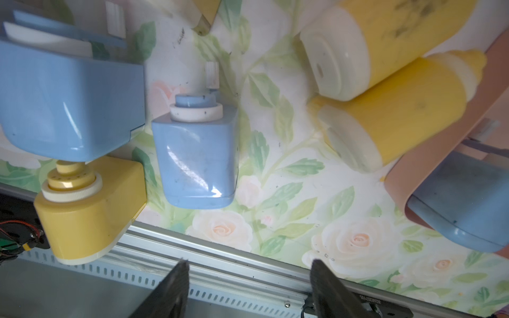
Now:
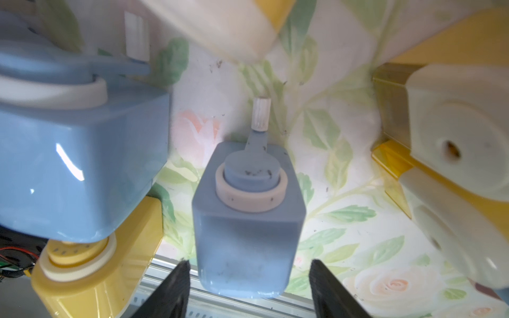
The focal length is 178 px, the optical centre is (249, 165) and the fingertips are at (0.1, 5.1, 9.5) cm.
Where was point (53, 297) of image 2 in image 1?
[51, 213]
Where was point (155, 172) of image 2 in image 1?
[133, 127]
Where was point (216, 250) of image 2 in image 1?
[171, 157]
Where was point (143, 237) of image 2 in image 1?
[125, 189]
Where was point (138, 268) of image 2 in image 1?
[122, 217]
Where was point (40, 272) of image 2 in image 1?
[41, 196]
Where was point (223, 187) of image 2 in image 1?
[173, 109]
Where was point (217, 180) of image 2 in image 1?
[170, 106]
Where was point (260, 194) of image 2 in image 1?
[197, 108]
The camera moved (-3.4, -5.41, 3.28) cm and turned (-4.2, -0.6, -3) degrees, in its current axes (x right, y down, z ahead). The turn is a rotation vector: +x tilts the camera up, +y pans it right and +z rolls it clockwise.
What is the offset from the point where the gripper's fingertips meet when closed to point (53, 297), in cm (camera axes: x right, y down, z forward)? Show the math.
Same point in image 1: (51, 213)
Lens distortion: small
With the camera's turn undone = (51, 213) rotated by (4.2, 0.6, 3) degrees = (56, 189)
Shift in y = 189 - 297 = -108 px
Pixels from centre = 189 - 165 = 24 px
Depth = (focal length * move down - pixels from centre * move ahead) / shift = (178 * (-5.41) - 24 * 3.28) / (-108) = (-962.98 - 78.72) / (-108) = -1041.7 / (-108) = 9.6 cm
Right of the camera ~ -10.7 cm
Down from the camera ~ 6.7 cm
From the fingertips = (right, down, depth) - fingertips = (-10.7, 6.7, 9.6) - (0.1, 5.1, 9.5) = (-10.8, 1.6, 0.1) cm
Between the fingers? no
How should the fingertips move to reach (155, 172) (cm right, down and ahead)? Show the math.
Same point in image 1: (133, 127)
Lens distortion: small
With the camera's turn undone = (133, 127) rotated by (4.2, 0.6, 3) degrees = (136, 107)
Shift in y = 107 - 172 = -65 px
Pixels from centre = 107 - 165 = -58 px
Depth = (focal length * move down - pixels from centre * move ahead) / shift = (178 * (-5.41) - (-58) * 3.28) / (-65) = (-962.98 - (-190.24)) / (-65) = -772.74 / (-65) = 11.9 cm
Right of the camera = (x - centre x) * depth / focal length = (155 - 249) * 11.9 / 178 = -6.3 cm
Down from the camera = (y - centre y) * depth / focal length = (172 - 165) * 11.9 / 178 = 0.5 cm
From the fingertips = (right, down, depth) - fingertips = (-6.3, 0.5, 11.9) - (0.1, 5.1, 9.5) = (-6.4, -4.6, 2.4) cm
Between the fingers? no
